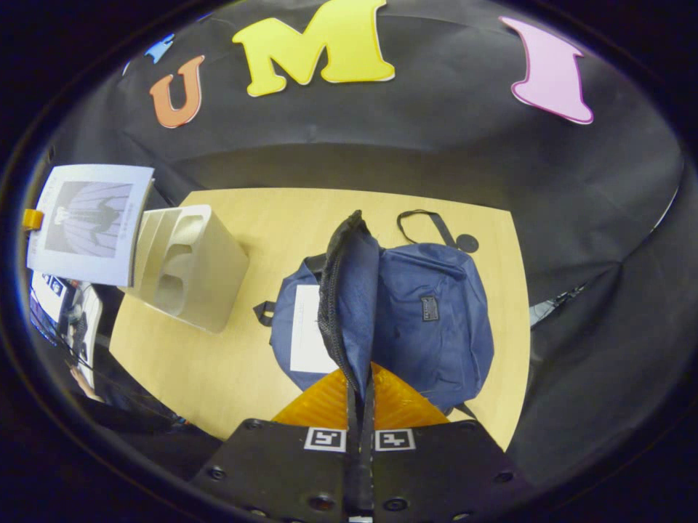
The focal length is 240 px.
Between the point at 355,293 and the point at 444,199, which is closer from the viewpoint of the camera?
the point at 355,293

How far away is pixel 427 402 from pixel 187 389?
58.7 centimetres

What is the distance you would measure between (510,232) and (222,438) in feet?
2.94

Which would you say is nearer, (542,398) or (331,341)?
(331,341)

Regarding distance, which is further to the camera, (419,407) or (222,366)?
(222,366)

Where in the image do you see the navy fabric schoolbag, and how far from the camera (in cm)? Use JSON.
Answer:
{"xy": [407, 319], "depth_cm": 40.0}

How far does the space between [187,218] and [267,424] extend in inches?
19.29

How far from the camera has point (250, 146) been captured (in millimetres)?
557

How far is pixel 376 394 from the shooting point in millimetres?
101

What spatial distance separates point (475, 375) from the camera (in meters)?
0.32

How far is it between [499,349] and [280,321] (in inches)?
16.87

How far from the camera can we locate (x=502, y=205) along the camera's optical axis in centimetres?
51.0

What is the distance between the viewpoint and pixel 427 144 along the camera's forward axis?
43.2 centimetres

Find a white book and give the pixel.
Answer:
(308, 327)

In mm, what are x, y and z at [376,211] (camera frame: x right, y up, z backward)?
(71, 149, -603)

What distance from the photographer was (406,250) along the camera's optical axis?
471 mm

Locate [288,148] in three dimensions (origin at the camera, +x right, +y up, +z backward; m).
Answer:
(-0.156, 0.333, -0.542)

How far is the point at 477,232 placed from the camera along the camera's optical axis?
52.6 cm

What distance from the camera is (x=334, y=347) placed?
4.51 inches
